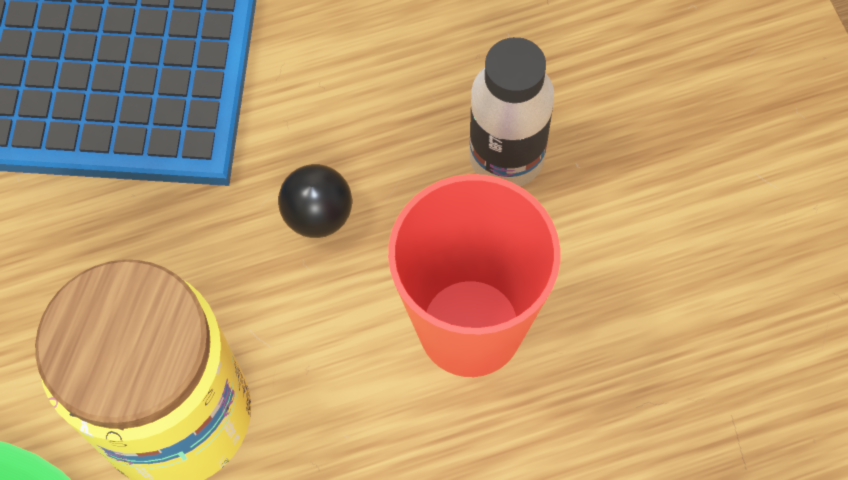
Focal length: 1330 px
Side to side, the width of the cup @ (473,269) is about 8 centimetres.
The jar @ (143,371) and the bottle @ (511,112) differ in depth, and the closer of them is the jar.
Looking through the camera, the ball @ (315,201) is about 69 centimetres away.
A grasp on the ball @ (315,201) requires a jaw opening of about 4 centimetres.
